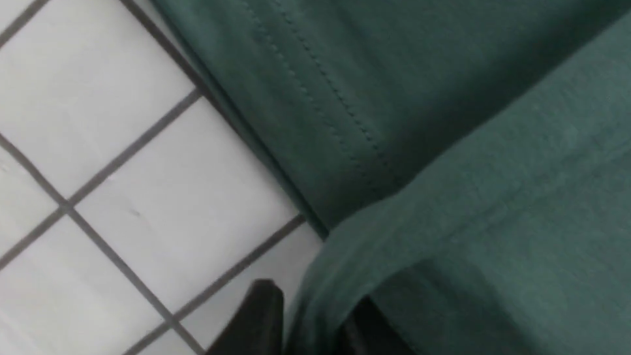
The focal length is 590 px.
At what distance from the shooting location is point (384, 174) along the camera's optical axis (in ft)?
0.46

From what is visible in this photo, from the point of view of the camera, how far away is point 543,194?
13.5 cm

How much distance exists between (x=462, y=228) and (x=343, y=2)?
0.190ft

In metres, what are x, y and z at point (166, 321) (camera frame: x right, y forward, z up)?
(-0.039, 0.154, -0.038)

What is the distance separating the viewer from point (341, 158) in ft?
0.46

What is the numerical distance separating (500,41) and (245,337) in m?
0.09

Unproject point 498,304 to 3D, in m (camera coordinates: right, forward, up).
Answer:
(0.042, 0.139, -0.029)

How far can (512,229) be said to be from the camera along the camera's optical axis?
0.14 metres

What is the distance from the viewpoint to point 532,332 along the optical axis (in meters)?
0.14

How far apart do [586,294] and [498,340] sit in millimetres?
23

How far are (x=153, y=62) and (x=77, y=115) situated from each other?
0.078ft

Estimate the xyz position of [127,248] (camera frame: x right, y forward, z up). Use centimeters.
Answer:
(-4.8, 15.0, -1.8)

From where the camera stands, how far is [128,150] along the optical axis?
0.14 metres

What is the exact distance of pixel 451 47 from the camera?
0.14m

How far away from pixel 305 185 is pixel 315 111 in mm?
18

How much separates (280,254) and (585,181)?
0.07m

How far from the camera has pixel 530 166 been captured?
5.16 inches

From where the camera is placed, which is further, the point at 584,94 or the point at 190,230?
the point at 190,230

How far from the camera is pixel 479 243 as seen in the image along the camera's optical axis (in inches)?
5.39
